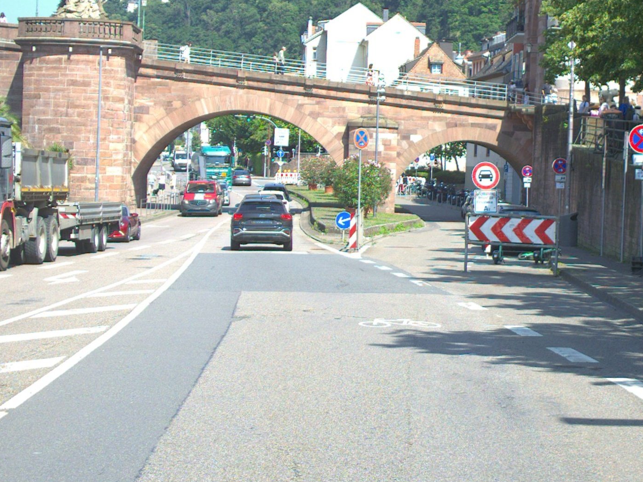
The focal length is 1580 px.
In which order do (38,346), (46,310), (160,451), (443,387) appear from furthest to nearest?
(46,310) > (38,346) > (443,387) > (160,451)

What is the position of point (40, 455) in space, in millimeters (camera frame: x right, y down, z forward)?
(-1598, 1213, 9067)

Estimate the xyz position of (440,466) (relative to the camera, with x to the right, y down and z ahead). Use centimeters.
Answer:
(66, 125, 885)

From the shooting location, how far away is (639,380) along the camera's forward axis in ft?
42.2

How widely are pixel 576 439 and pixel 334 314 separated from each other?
980cm

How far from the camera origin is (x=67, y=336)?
16.1 meters

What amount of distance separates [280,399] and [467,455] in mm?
2613

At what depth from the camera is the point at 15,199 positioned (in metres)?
31.5

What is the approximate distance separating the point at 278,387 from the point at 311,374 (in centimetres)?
107

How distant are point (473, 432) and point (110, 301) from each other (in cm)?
1188

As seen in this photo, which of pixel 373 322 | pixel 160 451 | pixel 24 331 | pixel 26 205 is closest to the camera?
pixel 160 451

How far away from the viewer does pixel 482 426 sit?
10.3 meters

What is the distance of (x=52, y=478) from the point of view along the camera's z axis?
8319 millimetres

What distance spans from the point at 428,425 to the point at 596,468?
5.74ft

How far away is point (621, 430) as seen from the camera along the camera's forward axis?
399 inches

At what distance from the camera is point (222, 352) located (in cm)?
1496

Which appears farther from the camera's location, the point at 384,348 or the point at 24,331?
the point at 24,331

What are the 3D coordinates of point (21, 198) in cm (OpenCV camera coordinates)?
(-610, -85, 3233)

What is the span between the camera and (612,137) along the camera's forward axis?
49541mm

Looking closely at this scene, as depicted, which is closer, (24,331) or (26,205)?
(24,331)

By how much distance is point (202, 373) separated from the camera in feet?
43.7

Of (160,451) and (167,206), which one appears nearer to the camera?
(160,451)

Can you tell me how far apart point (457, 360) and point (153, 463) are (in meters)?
5.86
